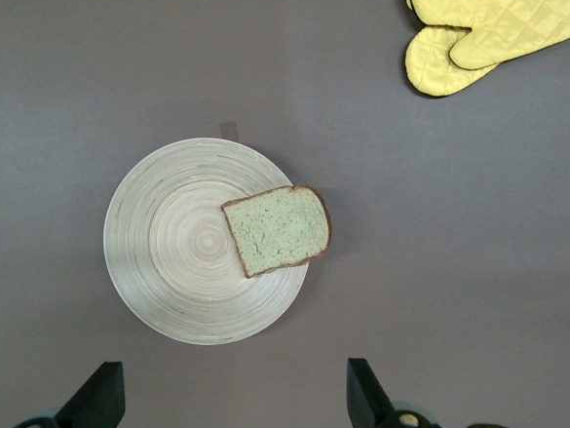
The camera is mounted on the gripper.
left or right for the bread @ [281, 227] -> right
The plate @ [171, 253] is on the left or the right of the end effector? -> left
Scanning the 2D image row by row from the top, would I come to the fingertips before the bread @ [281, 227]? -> no
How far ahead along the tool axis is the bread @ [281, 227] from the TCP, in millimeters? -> 361 millimeters
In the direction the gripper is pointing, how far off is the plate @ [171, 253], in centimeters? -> 41.3 centimeters
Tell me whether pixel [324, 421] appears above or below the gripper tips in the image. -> below
